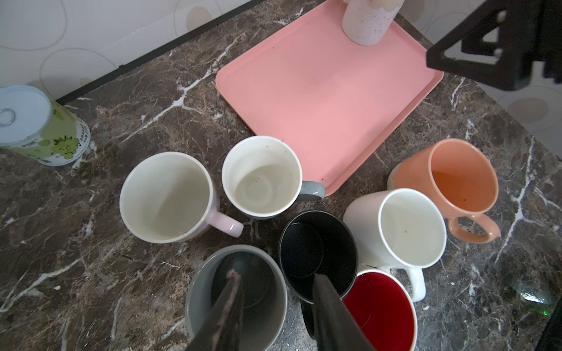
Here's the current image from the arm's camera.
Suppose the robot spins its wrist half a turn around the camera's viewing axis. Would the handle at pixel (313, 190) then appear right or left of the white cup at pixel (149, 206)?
left
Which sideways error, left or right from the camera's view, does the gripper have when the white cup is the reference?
right
